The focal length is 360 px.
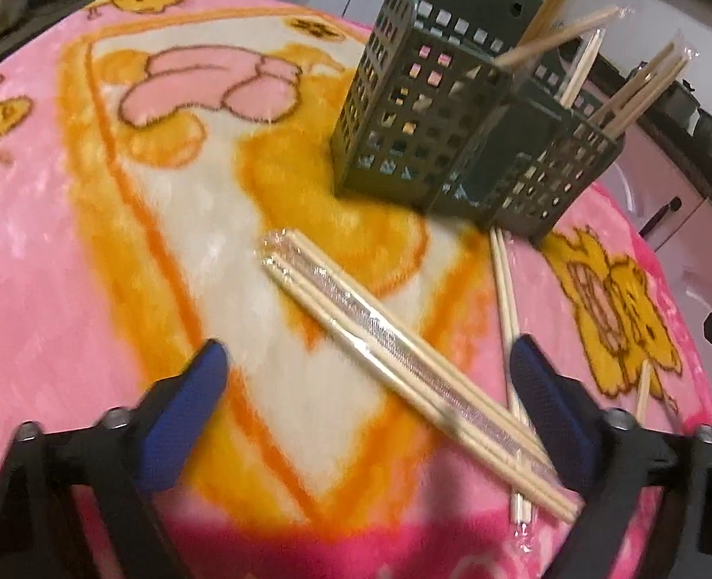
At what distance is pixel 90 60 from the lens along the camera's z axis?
0.20m

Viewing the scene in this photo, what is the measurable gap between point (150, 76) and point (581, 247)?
401 millimetres

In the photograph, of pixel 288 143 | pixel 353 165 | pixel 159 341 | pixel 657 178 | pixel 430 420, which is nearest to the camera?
pixel 159 341

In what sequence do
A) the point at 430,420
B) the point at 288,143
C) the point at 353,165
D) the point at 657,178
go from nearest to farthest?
the point at 430,420
the point at 353,165
the point at 288,143
the point at 657,178

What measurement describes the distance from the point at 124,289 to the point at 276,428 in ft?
0.27

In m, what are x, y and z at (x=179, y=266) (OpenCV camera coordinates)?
(-0.075, -0.008, 0.142)

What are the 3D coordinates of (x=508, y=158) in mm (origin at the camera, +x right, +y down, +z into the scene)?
(94, -79, 199)

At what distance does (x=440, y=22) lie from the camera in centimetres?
18.3

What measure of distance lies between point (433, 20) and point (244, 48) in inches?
8.09

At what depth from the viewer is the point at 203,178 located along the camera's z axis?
6.87 inches

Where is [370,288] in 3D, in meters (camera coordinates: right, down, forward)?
(0.007, 0.000, 0.174)

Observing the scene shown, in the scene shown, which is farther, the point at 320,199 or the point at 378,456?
the point at 320,199

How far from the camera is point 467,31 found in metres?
0.19

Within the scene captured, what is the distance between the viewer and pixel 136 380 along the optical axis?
4.33 inches

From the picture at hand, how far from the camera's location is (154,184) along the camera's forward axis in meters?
0.16

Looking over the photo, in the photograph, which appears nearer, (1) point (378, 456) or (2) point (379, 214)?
(1) point (378, 456)

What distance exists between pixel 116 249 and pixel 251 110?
0.15 meters

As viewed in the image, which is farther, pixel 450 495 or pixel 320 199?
pixel 320 199

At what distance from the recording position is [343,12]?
1071mm

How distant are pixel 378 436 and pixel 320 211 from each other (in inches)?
4.66

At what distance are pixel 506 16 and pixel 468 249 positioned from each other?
0.539 feet

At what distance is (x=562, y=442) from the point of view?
7.3 centimetres

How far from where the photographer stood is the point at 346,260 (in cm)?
18.0
